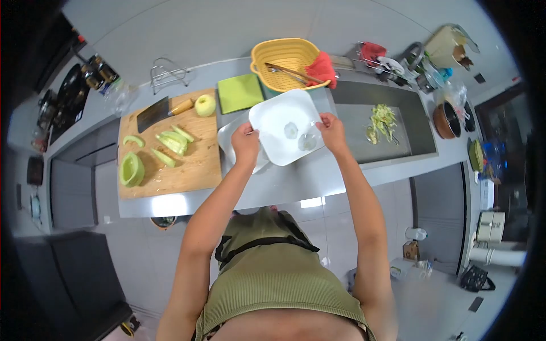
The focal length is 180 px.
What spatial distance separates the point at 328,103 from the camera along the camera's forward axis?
59.1 cm

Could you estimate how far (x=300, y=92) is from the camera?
439mm

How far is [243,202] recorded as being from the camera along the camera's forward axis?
1.773 ft

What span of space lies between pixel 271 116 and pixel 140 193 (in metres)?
0.531

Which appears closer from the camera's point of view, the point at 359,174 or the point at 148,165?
the point at 359,174

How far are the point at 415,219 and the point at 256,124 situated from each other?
5.724ft

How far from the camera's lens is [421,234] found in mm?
1109

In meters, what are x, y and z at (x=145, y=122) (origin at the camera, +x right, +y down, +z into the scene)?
(-0.489, -0.194, 0.525)

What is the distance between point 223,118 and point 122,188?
484mm

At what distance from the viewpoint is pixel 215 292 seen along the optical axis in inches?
8.07

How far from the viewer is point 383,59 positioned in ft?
1.585

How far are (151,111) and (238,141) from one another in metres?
0.439

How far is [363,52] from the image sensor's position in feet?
1.709

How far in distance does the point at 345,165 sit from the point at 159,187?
0.576 metres

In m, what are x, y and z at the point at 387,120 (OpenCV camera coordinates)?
(0.669, -0.298, 0.814)

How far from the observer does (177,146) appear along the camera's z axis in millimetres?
495

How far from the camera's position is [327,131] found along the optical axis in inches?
16.34

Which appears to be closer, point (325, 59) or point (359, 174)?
point (359, 174)

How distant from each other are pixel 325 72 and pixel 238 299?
64.0cm

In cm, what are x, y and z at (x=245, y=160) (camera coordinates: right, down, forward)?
(-5.6, -2.4, 36.7)
